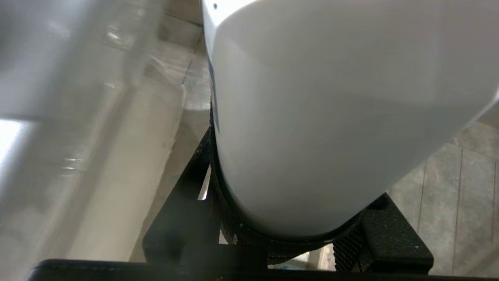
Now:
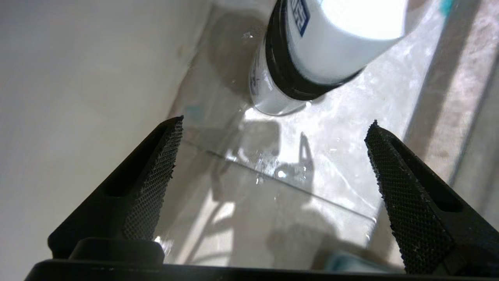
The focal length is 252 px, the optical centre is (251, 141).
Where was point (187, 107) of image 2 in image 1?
[171, 178]
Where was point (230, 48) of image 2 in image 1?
[197, 136]
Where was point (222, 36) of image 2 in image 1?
[191, 129]
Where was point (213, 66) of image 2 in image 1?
[186, 149]
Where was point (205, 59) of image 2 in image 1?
[181, 145]
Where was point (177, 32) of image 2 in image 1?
[162, 131]
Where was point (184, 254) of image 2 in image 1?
out of view
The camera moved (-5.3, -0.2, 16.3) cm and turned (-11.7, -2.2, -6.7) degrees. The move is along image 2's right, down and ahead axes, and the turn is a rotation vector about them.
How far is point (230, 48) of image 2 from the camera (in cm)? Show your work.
In image 1: (197, 136)
Lens distortion: small
Corrected for the turn = (197, 136) rotated by (11.7, 2.2, 6.7) degrees = (210, 78)
Disparity in y = 78 - 48 = 30 px
Pixels from centre = 78 - 141 = -63 px
Depth = (focal length × move down - pixels from centre × move ahead) / disparity = (252 × (-0.2) - (-63) × 16.3) / 30 = (-50.4 - (-1026.9)) / 30 = 976.5 / 30 = 32.5 cm
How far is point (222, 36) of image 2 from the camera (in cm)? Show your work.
In image 1: (191, 129)
Lens distortion: small
Corrected for the turn = (191, 129) rotated by (11.7, 2.2, 6.7) degrees = (204, 70)
Disparity in y = 70 - 36 = 34 px
Pixels from centre = 70 - 141 = -71 px
Depth = (focal length × move down - pixels from centre × move ahead) / disparity = (252 × (-0.2) - (-71) × 16.3) / 34 = (-50.4 - (-1157.3)) / 34 = 1106.9 / 34 = 32.6 cm
